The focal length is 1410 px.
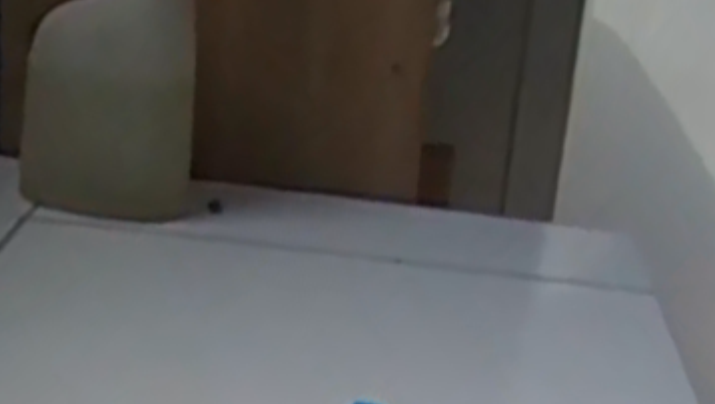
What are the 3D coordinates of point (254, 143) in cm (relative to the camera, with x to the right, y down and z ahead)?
(-6.9, -4.0, 96.7)

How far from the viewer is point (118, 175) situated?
88.7 centimetres

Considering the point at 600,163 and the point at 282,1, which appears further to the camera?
the point at 600,163

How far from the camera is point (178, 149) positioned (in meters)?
0.894

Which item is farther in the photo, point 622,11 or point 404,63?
point 622,11

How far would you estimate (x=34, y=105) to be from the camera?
0.875 m

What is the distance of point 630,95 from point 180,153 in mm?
1029

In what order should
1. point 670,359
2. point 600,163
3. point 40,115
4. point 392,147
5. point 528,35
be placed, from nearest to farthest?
point 670,359
point 40,115
point 392,147
point 528,35
point 600,163

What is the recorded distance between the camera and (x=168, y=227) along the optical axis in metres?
0.888

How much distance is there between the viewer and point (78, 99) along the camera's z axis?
0.873 meters

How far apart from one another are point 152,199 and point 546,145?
0.892 m

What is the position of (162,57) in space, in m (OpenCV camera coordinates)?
(-0.117, -0.088, 0.867)

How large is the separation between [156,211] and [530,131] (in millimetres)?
852

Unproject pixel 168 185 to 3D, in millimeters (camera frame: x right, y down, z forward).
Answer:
(-117, -11, 899)

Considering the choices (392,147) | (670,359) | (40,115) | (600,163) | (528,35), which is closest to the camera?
(670,359)

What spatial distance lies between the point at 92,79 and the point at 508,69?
852 millimetres

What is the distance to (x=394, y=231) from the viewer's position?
36.56 inches

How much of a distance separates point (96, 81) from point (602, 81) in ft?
3.474

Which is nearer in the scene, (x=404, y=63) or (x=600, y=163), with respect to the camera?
(x=404, y=63)

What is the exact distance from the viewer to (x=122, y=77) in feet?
2.852

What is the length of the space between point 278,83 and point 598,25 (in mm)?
909

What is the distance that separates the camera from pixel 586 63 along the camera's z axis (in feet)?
5.916

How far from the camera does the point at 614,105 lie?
5.989 feet
